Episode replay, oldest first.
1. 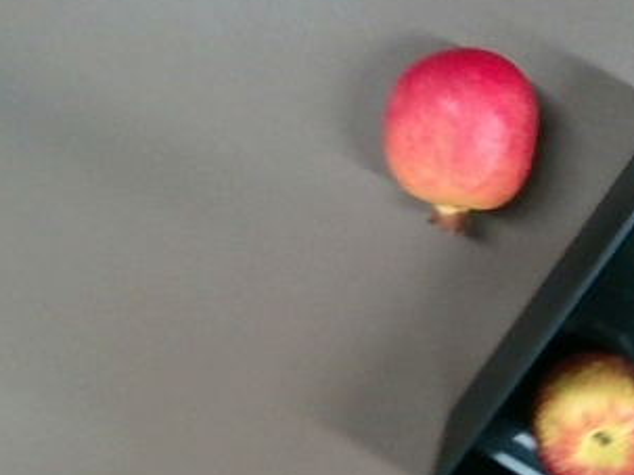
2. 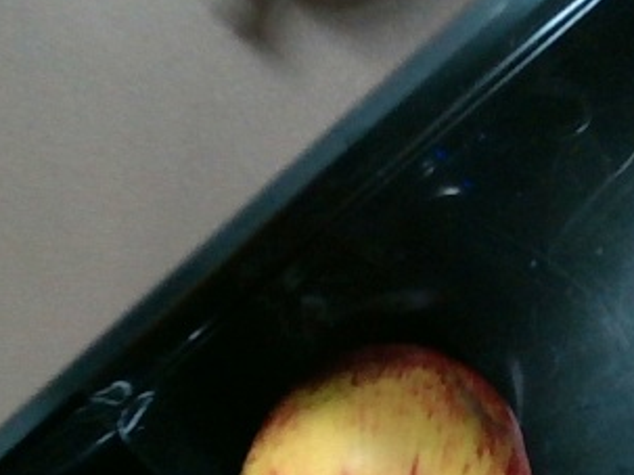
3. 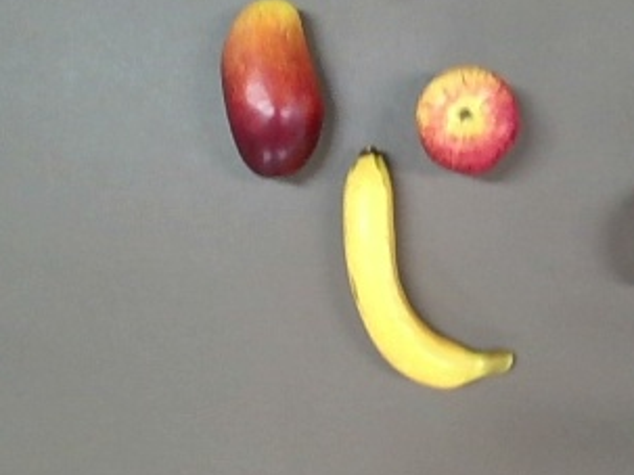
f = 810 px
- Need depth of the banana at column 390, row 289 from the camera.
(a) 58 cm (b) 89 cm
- a
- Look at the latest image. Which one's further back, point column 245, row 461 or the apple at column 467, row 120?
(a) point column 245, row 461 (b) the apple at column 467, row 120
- a
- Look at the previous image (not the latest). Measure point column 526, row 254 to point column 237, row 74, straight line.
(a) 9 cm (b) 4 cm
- a
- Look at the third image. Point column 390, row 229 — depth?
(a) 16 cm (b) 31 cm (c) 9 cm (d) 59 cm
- d
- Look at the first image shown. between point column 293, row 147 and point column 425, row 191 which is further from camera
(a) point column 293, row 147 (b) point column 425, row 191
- a
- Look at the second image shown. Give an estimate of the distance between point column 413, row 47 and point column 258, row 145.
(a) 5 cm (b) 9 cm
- a
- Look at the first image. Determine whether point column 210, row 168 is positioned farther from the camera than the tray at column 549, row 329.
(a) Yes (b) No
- a
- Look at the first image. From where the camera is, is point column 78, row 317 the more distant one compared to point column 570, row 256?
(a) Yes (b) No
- a
